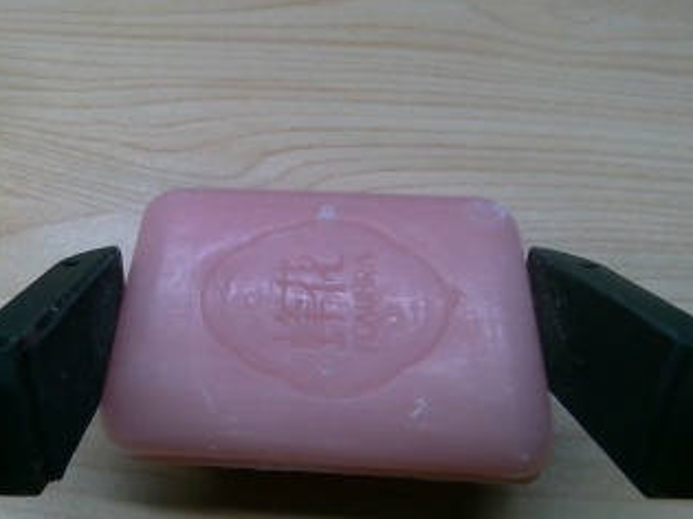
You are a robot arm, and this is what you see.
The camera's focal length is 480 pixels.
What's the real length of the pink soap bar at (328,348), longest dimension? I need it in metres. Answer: About 0.067m
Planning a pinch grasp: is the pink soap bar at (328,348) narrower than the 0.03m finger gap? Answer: No
